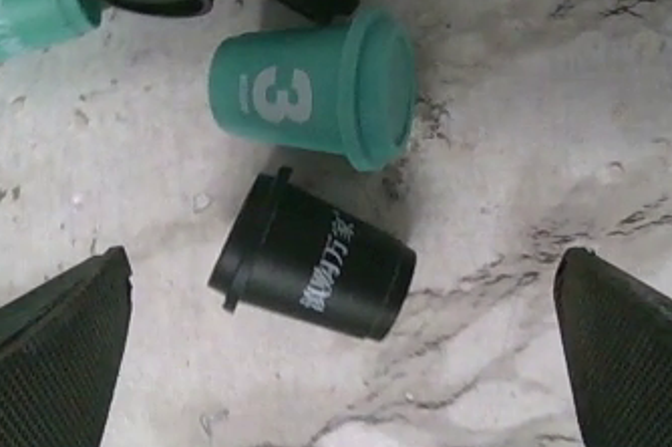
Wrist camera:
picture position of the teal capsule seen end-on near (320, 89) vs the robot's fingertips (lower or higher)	higher
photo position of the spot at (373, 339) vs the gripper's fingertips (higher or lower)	lower
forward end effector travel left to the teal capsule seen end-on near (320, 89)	4.1 cm
